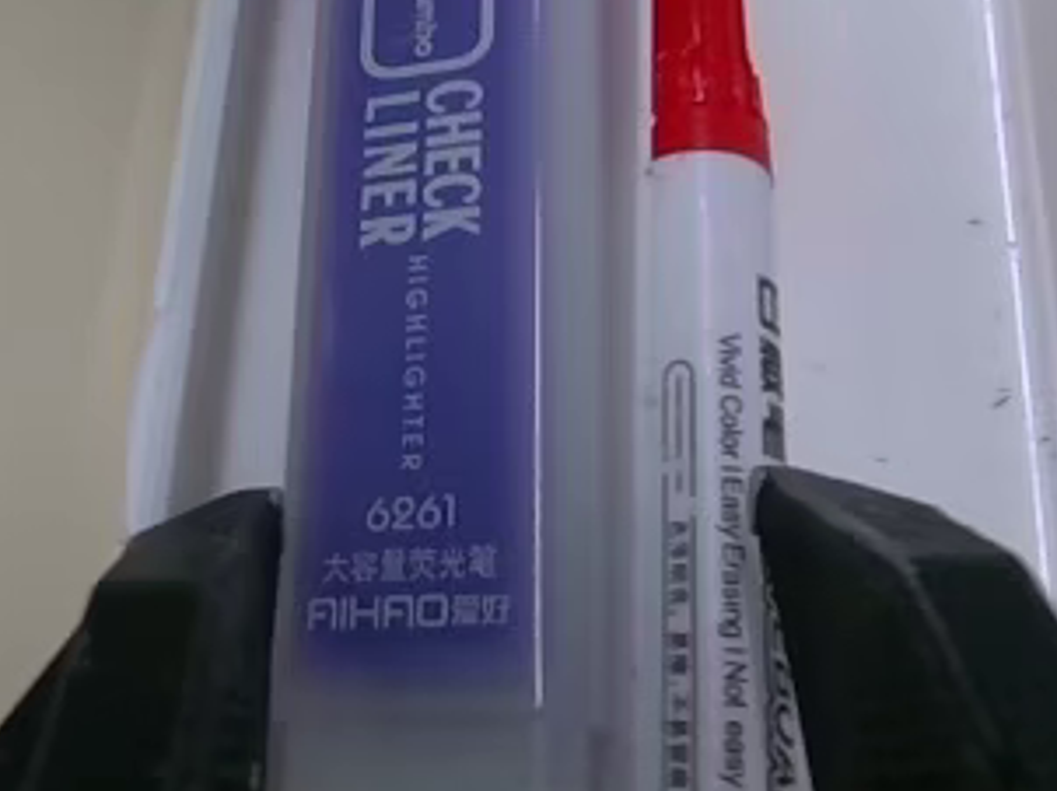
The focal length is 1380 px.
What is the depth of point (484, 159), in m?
0.108
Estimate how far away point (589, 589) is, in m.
0.100
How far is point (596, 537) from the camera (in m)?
0.102
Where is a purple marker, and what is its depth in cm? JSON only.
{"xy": [456, 439], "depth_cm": 10.1}
